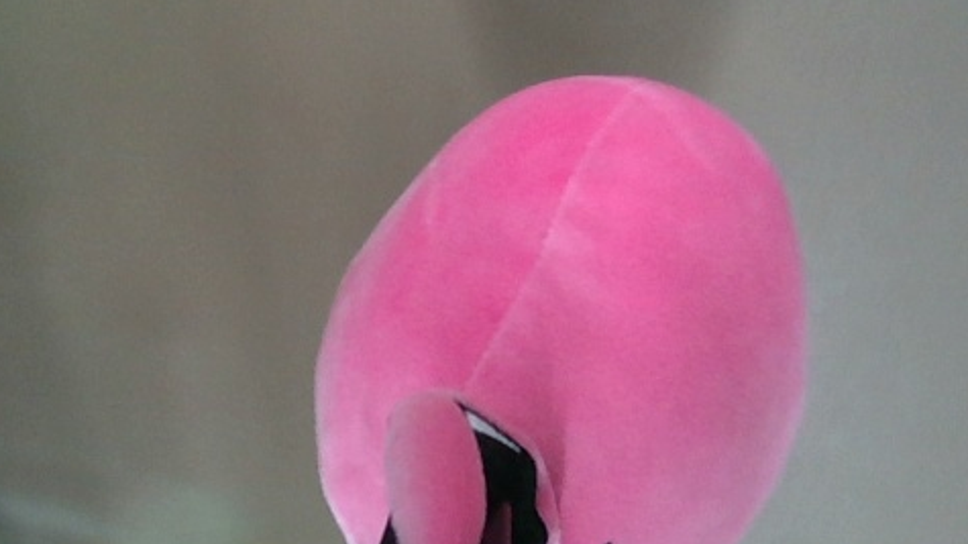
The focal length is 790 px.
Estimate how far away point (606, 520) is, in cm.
18.9
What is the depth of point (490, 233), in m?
0.207
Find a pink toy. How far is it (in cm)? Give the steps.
Pixel: (581, 282)
Edge pixels: (343, 526), (787, 205)
Size in the image = sqrt((787 - 343)**2 + (526 - 205)**2) = 548 px
Physical size ~ 15.2 cm
Depth = focal length * physical size / size in the image = 790 * 15.2 / 548 = 21.9 cm
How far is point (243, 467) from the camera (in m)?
0.704
